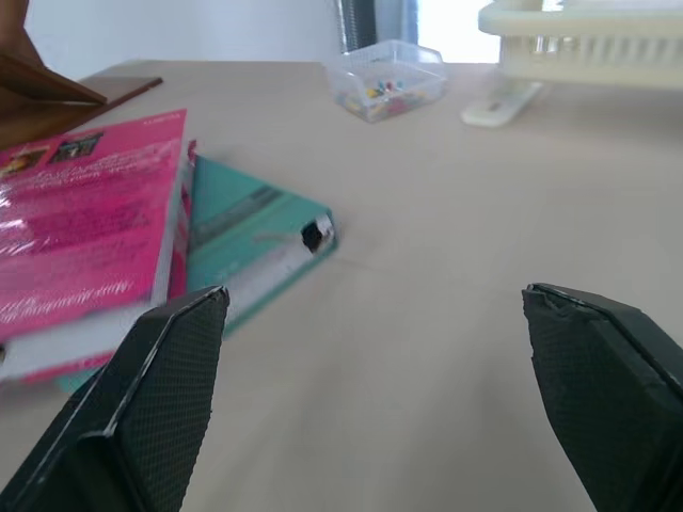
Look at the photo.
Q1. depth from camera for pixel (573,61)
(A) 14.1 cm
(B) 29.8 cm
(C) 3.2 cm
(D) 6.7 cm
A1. (B)

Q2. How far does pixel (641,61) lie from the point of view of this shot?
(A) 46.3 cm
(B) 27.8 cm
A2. (B)

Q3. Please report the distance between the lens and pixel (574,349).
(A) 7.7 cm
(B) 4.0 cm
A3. (A)

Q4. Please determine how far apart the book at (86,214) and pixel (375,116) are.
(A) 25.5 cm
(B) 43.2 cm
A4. (A)

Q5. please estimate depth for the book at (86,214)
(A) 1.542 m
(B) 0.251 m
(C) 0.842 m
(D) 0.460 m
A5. (B)

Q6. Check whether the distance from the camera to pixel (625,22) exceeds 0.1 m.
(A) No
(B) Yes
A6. (B)

